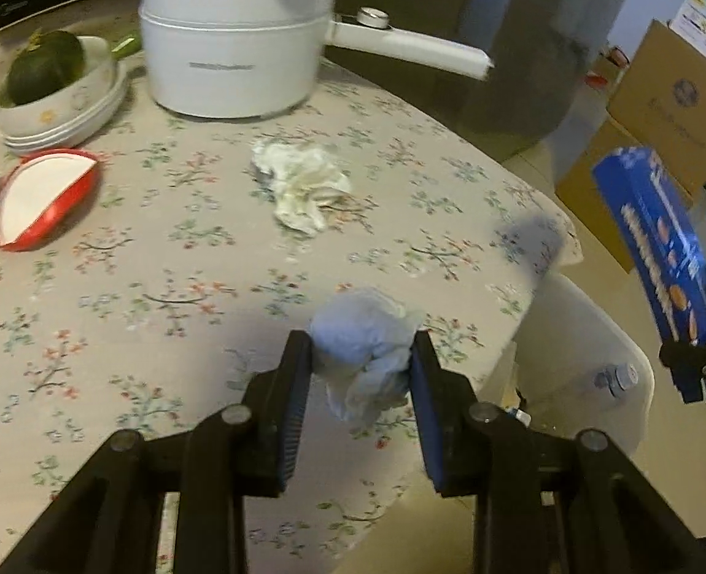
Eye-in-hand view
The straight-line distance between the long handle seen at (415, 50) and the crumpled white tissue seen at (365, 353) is 39.6 cm.
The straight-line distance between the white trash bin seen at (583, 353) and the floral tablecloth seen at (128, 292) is 50.5 cm.
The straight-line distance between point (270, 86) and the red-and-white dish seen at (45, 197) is 25.5 cm.
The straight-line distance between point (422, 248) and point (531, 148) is 101.6 cm.
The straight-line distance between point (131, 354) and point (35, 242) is 15.0 cm.
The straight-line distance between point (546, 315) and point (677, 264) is 28.0 cm.
